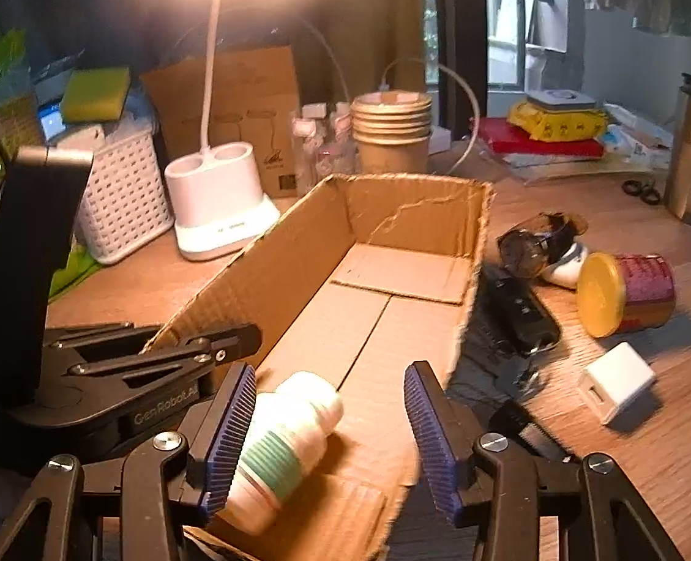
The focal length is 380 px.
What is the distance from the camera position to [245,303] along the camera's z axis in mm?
219

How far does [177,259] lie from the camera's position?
335 millimetres

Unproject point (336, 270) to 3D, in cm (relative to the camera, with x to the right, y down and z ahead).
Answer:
(-0.7, -0.8, 30.2)

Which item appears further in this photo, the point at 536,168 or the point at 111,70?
the point at 536,168

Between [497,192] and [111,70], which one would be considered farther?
[497,192]

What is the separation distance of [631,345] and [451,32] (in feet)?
1.793

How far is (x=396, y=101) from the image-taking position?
1.121ft

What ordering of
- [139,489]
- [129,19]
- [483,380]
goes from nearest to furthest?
[139,489], [483,380], [129,19]

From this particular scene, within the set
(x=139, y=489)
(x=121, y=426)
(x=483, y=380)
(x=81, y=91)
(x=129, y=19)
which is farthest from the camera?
(x=129, y=19)

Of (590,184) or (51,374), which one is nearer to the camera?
(51,374)

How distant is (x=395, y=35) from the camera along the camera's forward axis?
425 mm

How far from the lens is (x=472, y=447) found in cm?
7.8

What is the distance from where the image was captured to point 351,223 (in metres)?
0.322

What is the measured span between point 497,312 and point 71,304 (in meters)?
0.366

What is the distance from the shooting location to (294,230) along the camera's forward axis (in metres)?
0.258

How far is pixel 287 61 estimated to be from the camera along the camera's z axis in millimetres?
308

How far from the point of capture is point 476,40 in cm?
50.8

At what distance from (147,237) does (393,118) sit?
0.892 feet

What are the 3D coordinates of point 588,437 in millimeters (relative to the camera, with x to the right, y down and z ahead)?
(140, 90, 170)

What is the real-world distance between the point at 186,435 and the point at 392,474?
0.123m

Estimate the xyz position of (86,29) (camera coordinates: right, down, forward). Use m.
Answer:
(-0.356, -0.348, 0.342)

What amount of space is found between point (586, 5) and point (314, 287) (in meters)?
1.987

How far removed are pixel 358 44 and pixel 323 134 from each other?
8.25 inches
